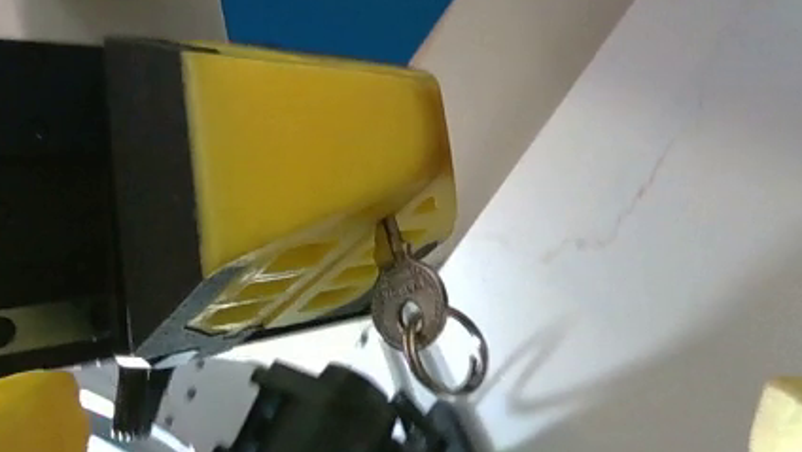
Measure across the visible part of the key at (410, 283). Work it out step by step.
Physical size ≈ 1.0 cm
Edge pixels: (377, 283), (441, 283)
Apparent size = 441 - 377 = 64 px
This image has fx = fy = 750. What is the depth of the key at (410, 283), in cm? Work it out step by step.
Distance from the camera = focal length · physical size / apparent size = 750 · 1.0 / 64 = 11.7 cm
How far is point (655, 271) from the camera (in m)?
0.441
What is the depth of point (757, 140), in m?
0.432
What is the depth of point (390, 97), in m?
0.109
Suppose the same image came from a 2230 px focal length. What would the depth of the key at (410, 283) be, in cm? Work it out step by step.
Distance from the camera = focal length · physical size / apparent size = 2230 · 1.0 / 64 = 34.8 cm
